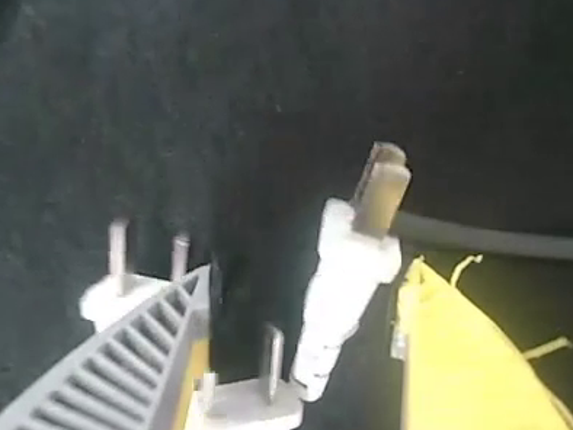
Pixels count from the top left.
- As seen in the photo, which lies farther from the camera: point (438, 392) or point (274, 87)?
- point (274, 87)
- As seen in the photo, which lies farther from the camera: point (272, 54) or point (461, 307)?
- point (272, 54)
- For this image, is point (51, 161) less than 20 centimetres away from the camera? (Y/N)
- Y
- Is point (448, 273) at less than 30 centimetres from the camera? (Y/N)
- Y
- Determine whether point (384, 318) is positioned at a distance of less than 6 centimetres from the camera. (Y/N)
- N
- Estimate the real-world distance between point (384, 318) and point (274, 87). A rough figure will do.
- 5 centimetres
